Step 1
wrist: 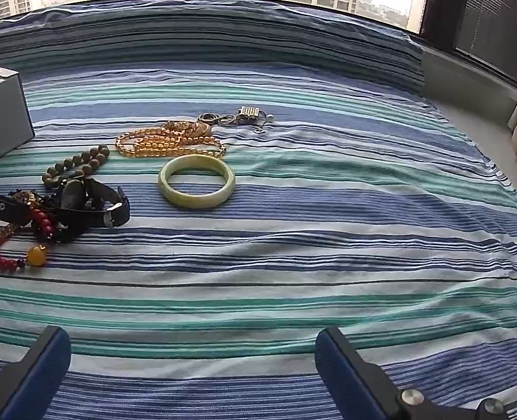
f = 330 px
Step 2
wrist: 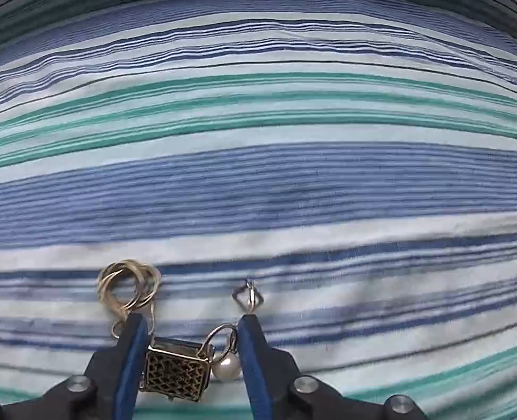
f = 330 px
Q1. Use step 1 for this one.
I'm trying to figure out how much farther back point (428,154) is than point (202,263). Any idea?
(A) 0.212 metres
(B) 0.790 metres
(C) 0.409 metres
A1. A

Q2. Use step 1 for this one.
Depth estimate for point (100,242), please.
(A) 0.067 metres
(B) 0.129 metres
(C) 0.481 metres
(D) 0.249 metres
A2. D

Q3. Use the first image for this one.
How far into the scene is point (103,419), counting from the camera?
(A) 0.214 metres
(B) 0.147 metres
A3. B

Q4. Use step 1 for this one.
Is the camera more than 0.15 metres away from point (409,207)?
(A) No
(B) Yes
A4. B

